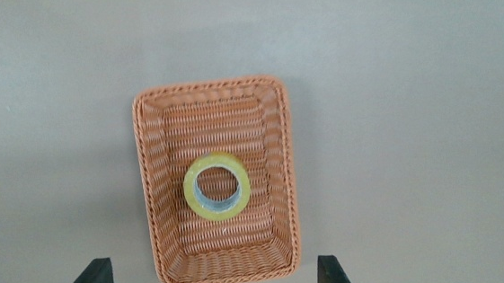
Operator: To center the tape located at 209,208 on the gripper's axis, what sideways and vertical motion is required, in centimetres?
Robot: Left by 3.3 cm, down by 10.9 cm
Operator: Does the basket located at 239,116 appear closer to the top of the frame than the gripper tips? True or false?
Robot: True
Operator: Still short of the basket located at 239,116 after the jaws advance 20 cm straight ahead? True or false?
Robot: True
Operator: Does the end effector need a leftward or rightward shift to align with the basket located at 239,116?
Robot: Right
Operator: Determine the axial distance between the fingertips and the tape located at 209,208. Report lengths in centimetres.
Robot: Approximately 40.7 cm
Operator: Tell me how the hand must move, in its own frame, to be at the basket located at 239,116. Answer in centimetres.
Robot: Right by 1.6 cm, up by 4.3 cm, forward by 44.2 cm
